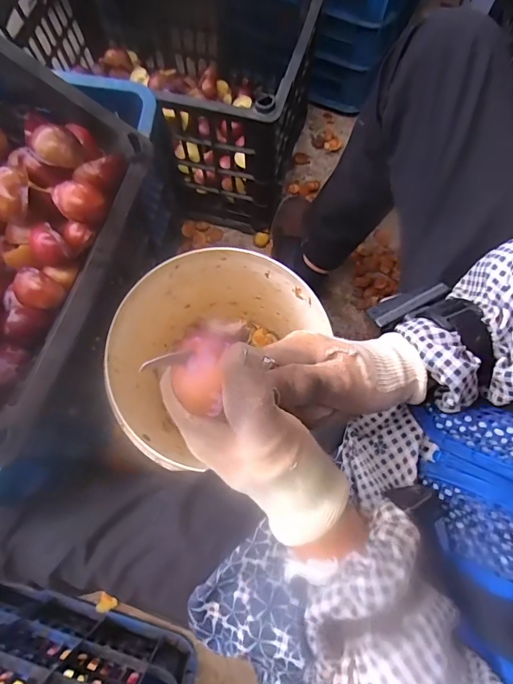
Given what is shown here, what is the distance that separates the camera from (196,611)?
14.59 inches

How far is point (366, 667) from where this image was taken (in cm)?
23.5

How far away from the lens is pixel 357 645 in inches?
9.60

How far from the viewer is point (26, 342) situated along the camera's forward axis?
16.53 inches

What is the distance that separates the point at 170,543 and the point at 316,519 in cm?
19.8

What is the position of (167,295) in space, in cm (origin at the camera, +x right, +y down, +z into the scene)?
(-12.0, -6.3, 55.5)

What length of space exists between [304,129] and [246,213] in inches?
11.05

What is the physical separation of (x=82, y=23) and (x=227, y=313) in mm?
646

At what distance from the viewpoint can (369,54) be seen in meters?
0.764

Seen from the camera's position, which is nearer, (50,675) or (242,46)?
(50,675)

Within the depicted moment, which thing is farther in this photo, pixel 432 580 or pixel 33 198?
pixel 33 198

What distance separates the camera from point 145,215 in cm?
58.5

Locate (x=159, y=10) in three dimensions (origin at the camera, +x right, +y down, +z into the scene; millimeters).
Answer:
(-179, -616, 732)

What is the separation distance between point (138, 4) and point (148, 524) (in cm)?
87.0

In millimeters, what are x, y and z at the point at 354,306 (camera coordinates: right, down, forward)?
(179, -67, 764)

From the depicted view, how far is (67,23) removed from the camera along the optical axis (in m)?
0.725

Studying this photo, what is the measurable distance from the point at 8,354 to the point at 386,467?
37.2 cm

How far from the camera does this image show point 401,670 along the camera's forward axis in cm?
22.6

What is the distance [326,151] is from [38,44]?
1.852 ft

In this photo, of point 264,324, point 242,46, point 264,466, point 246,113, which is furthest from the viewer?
point 242,46

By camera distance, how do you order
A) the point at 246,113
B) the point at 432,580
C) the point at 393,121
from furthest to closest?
the point at 246,113 > the point at 393,121 > the point at 432,580

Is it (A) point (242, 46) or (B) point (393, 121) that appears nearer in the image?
(B) point (393, 121)

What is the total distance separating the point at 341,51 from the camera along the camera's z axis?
763mm
